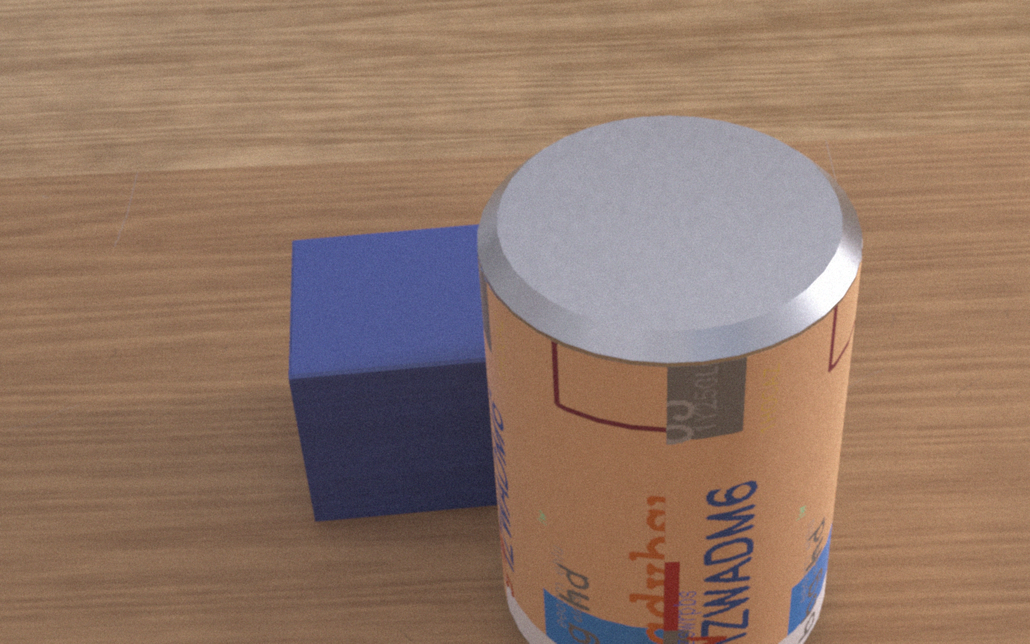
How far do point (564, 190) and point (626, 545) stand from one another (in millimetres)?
71

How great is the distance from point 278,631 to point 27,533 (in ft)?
0.24

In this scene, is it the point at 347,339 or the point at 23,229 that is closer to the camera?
the point at 347,339

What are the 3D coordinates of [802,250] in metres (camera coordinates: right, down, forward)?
(0.054, -0.013, 0.321)

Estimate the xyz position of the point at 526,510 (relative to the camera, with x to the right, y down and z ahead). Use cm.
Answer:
(0.2, 3.9, 35.4)

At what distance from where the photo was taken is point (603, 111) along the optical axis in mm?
1725

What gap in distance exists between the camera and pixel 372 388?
15.54 inches

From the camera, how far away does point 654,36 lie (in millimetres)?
1822

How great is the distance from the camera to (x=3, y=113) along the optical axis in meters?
1.77

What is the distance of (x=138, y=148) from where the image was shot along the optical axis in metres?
1.72

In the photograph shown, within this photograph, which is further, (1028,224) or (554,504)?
(1028,224)

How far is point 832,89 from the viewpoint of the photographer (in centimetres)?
173.4

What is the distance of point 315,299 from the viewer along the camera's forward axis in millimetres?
410

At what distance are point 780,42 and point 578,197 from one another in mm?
1514

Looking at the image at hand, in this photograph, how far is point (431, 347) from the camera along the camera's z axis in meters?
0.40

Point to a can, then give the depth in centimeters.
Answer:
[667, 382], 30.9 centimeters

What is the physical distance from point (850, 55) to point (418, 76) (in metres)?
0.45

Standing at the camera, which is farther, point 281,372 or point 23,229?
point 23,229
